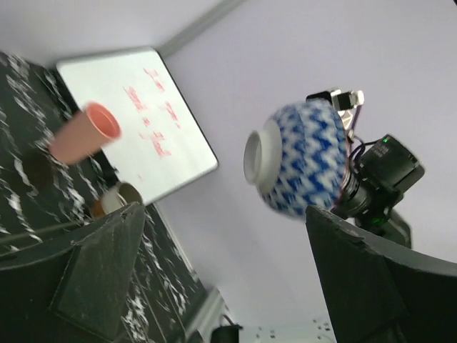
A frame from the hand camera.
1. lateral offset of the blue-and-white patterned bowl at (294, 157) from the gripper fingers?
Right by 5.4 cm
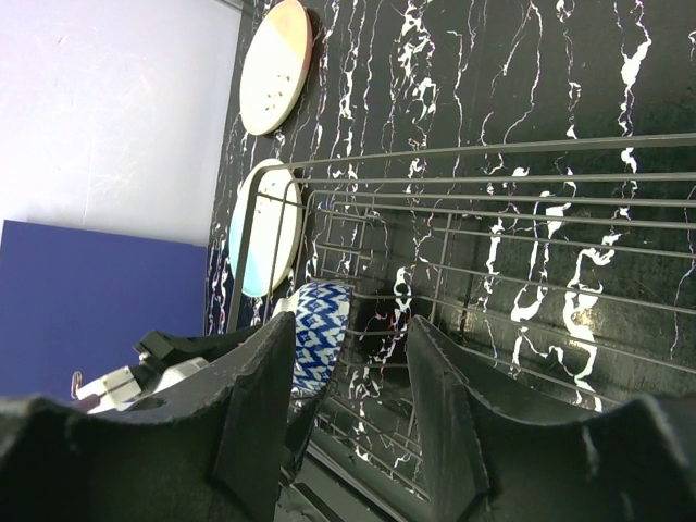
2. lateral offset of the blue-and-white patterned bowl at (320, 305) from the gripper fingers?
Left by 2.6 cm
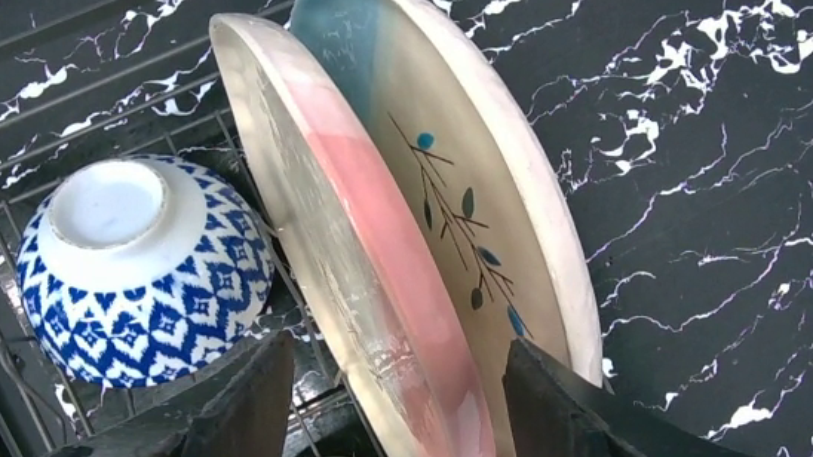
3. lateral offset of the dish rack at (14, 408) from the gripper fingers?
Left by 21.3 cm
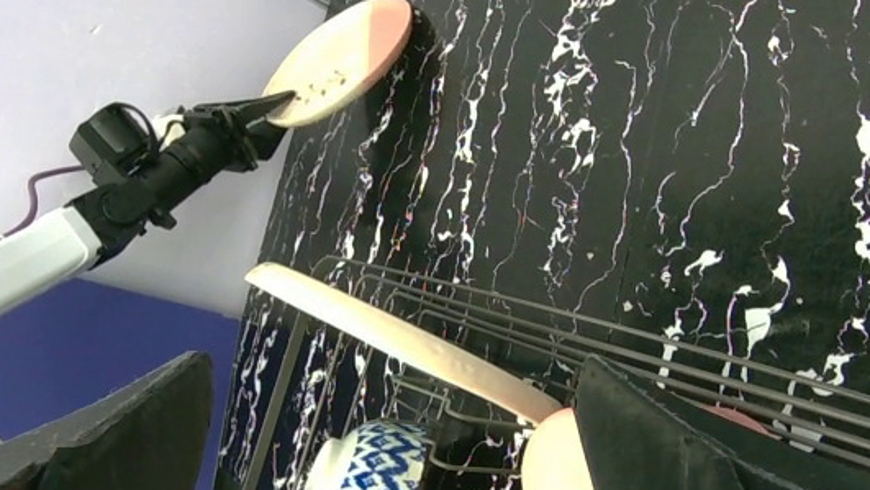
4. lateral offset of the dish rack at (536, 341) from the gripper fingers?
Right by 10.2 cm
